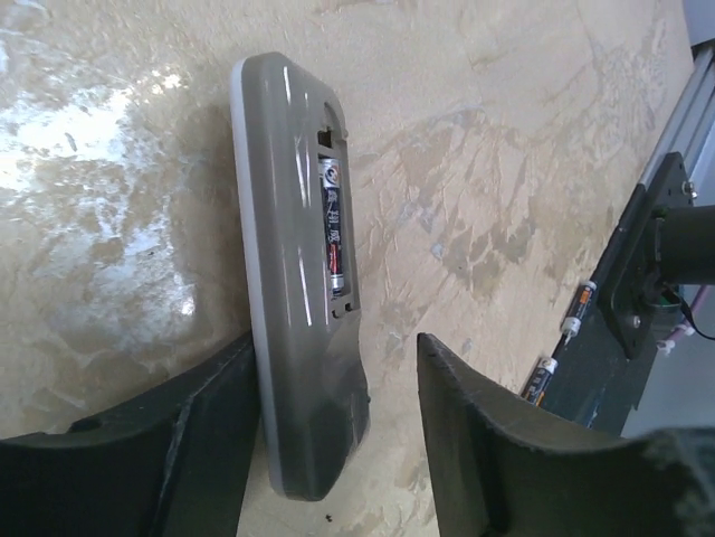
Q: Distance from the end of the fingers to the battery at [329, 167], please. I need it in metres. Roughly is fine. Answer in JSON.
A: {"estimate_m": 0.06}
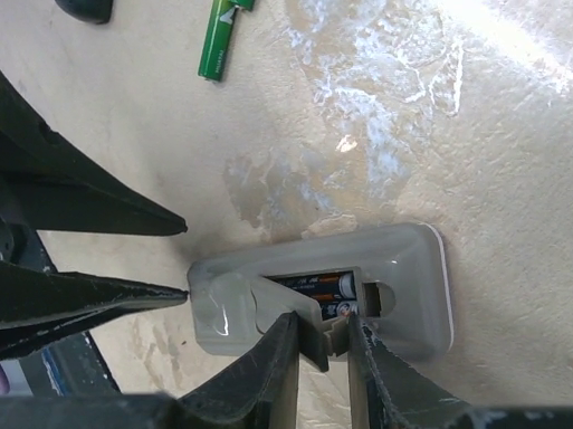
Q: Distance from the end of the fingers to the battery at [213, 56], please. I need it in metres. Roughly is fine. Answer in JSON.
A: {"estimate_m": 0.14}
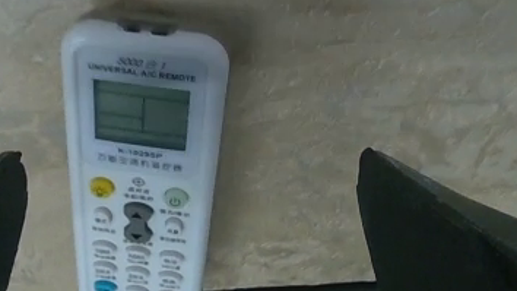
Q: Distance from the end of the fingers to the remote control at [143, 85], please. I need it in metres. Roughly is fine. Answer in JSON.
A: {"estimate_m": 0.03}
